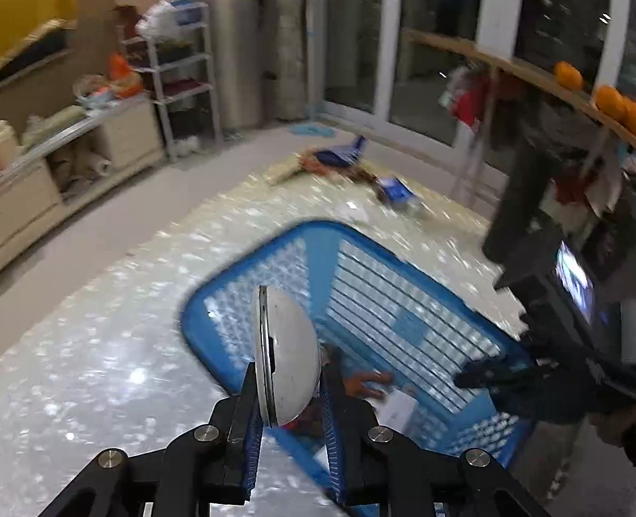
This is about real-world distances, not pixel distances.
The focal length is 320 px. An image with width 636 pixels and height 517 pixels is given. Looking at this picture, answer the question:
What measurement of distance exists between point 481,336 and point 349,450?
0.707ft

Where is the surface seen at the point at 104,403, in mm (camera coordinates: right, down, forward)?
(-257, 170, 294)

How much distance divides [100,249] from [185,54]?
1041 mm

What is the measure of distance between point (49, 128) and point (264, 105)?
1.355 m

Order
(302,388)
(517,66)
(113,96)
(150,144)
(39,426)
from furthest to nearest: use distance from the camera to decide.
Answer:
(150,144), (113,96), (517,66), (39,426), (302,388)

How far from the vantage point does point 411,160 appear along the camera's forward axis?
5.869 feet

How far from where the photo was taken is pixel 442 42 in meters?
0.594

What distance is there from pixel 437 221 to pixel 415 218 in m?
0.042

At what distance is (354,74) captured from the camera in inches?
73.76

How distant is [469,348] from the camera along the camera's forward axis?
0.839 feet

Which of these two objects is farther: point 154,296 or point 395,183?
point 395,183

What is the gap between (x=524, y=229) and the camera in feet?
1.469

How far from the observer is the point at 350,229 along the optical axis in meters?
0.313

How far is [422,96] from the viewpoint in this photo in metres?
1.660

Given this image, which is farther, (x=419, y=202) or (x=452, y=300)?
(x=419, y=202)

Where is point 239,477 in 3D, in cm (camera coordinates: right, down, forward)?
(-1.8, 5.1, 6.1)

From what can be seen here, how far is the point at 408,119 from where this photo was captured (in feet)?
5.906

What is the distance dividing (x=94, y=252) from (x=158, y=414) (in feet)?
3.684

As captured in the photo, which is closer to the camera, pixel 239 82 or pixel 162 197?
pixel 162 197

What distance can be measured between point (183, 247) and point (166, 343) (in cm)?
17.5

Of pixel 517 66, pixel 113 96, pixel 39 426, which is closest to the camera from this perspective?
pixel 39 426

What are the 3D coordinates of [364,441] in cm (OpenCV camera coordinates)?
(1.3, 4.7, 7.2)

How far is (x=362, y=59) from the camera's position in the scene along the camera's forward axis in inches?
69.26
